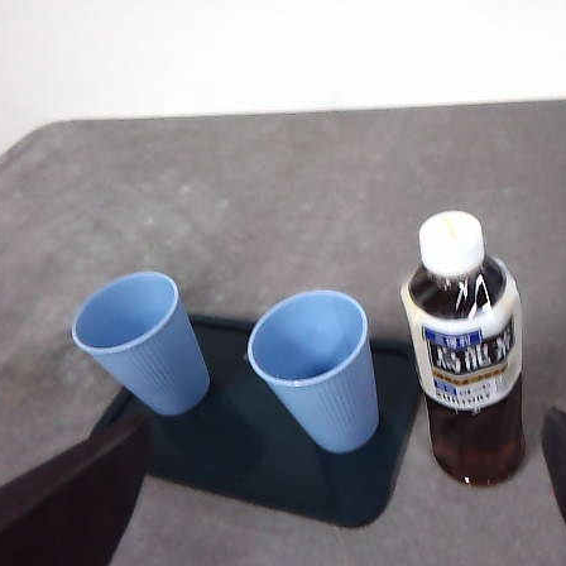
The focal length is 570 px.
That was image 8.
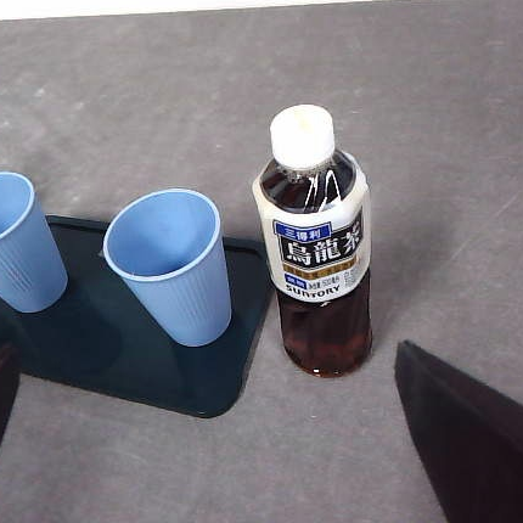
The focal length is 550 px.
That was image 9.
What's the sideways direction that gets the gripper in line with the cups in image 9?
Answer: Left.
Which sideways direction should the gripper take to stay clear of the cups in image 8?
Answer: Right.
